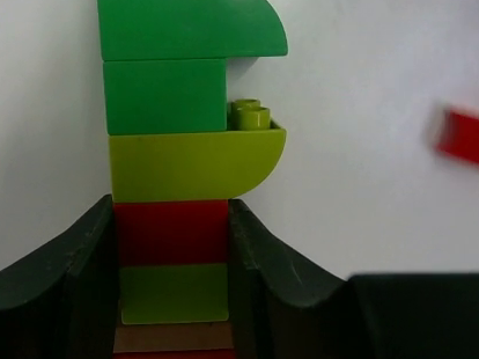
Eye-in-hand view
With the gripper opened to 40 millimeters, will the green lego at (153, 96) fit between the fingers?
Answer:
yes
how big is the green lego at (153, 96) lengthwise
No need to be exact.
Answer:
31 millimeters
camera to the green brick at (159, 293) distance pls
No need to be exact.
Answer:
134 millimeters
